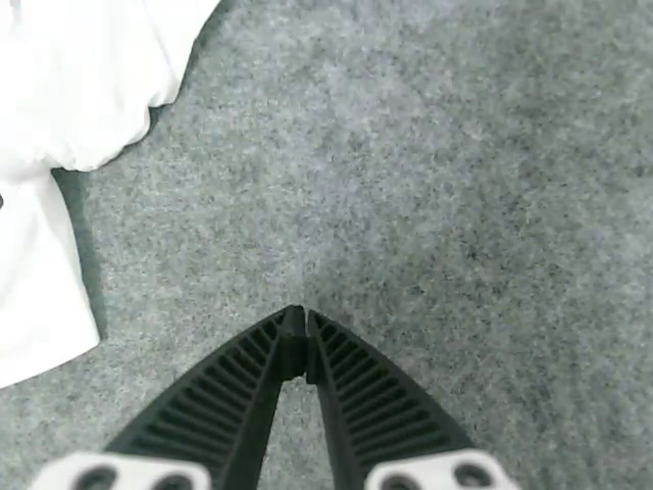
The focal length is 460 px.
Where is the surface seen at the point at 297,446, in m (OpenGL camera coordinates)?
(-0.012, -0.060, -0.137)

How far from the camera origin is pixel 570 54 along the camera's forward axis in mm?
147

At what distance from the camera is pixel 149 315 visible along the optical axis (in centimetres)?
14.5

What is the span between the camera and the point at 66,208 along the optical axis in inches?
6.00

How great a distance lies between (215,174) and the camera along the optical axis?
0.150 metres

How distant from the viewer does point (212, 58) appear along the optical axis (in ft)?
0.510

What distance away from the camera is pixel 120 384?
0.470 ft

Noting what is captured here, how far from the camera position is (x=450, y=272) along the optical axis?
5.55 inches

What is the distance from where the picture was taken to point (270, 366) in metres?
0.102

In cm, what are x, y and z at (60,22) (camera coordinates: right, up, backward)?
(-8.9, 7.1, -14.7)

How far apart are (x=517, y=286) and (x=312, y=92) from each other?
0.089 meters

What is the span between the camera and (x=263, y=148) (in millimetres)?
150

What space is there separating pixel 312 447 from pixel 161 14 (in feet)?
0.472

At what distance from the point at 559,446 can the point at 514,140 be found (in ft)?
0.302

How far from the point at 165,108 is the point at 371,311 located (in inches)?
3.77

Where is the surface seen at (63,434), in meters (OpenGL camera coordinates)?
(-0.085, -0.058, -0.142)

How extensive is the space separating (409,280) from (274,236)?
0.044m
